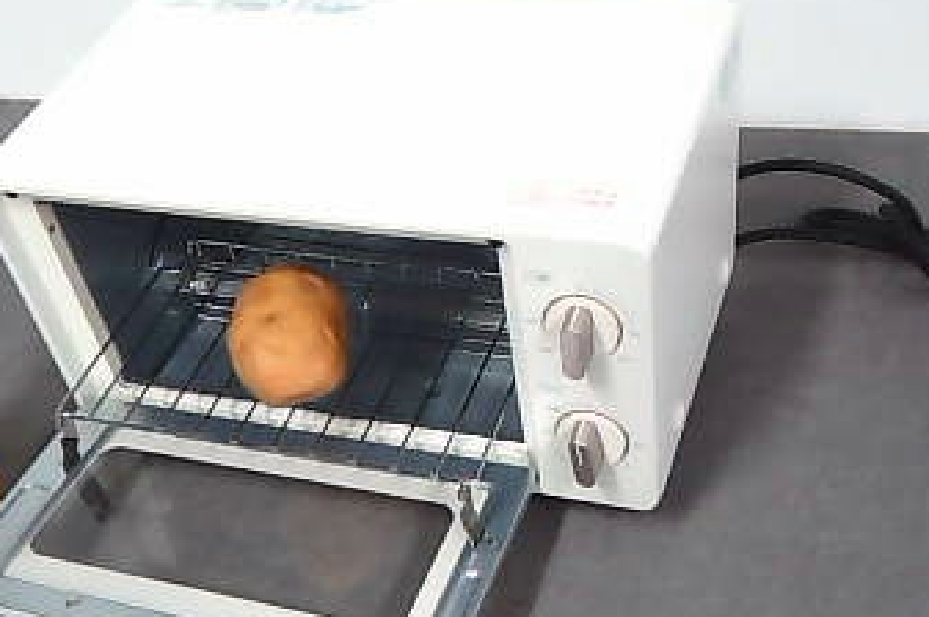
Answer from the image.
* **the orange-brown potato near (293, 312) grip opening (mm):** 63
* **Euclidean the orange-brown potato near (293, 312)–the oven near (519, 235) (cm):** 14.1
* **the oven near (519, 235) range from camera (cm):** 54.3
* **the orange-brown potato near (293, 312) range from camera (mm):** 632
